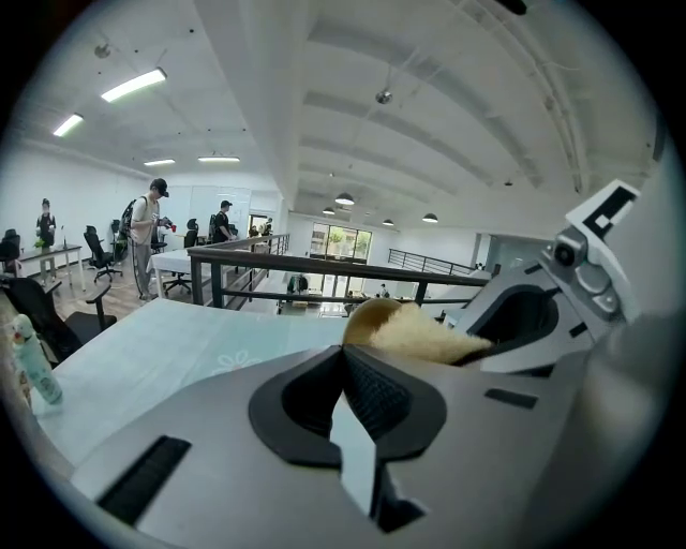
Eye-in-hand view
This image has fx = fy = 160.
From where the camera is, is the spot at pixel <429, 277> the more distant one compared to the spot at pixel <435, 181>? (yes/no) No
Can you tell me which is farther away, the spot at pixel <234, 217> or the spot at pixel <321, 127>? The spot at pixel <234, 217>
how far apart the spot at pixel <435, 181> and the spot at pixel <321, 127> Around 3.82 m
